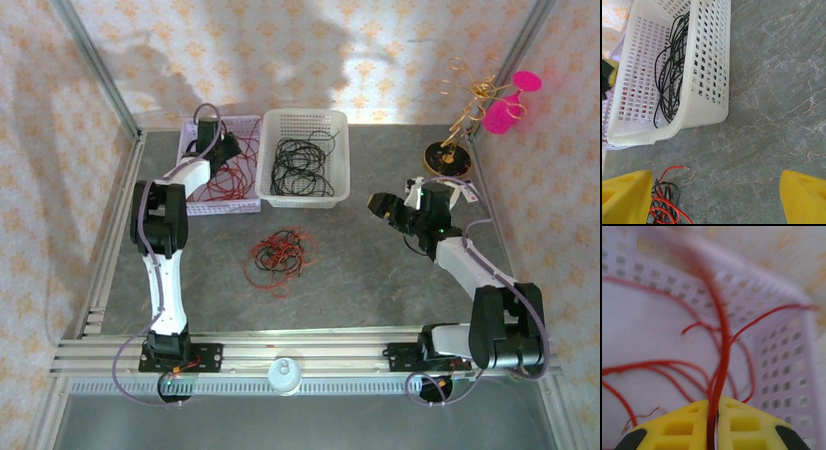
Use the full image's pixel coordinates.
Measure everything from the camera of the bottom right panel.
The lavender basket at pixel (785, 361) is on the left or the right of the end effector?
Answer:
Confirmed: right.
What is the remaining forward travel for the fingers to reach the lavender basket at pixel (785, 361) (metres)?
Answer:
0.080 m.
